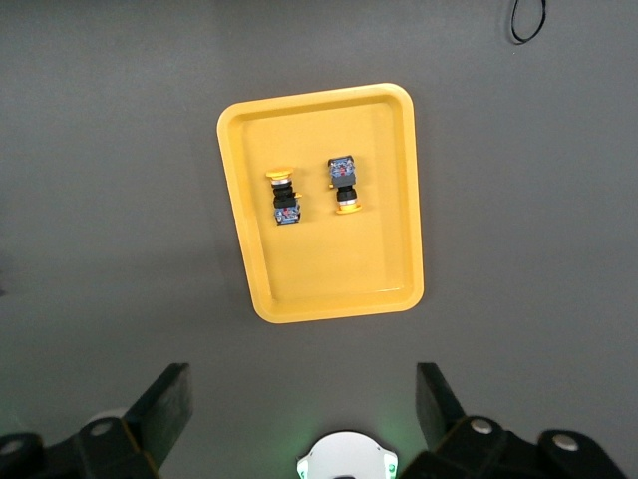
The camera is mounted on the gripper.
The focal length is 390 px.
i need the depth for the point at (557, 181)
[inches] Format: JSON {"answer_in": 22.0}
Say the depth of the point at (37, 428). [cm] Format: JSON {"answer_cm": 73.9}
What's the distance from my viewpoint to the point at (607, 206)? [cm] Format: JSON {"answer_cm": 56.8}
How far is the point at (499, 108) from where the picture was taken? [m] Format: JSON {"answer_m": 0.531}
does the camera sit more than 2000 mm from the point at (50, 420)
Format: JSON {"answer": false}
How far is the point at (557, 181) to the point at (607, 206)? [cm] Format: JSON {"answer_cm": 8.8}
